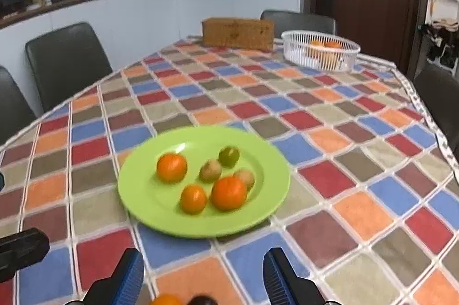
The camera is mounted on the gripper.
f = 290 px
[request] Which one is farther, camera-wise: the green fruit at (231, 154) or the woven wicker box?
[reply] The woven wicker box.
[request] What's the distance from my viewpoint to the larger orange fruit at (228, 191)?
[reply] 310 millimeters.
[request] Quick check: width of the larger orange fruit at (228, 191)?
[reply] 39 millimeters.
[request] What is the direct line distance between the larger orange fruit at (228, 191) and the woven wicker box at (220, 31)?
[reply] 803 millimeters.
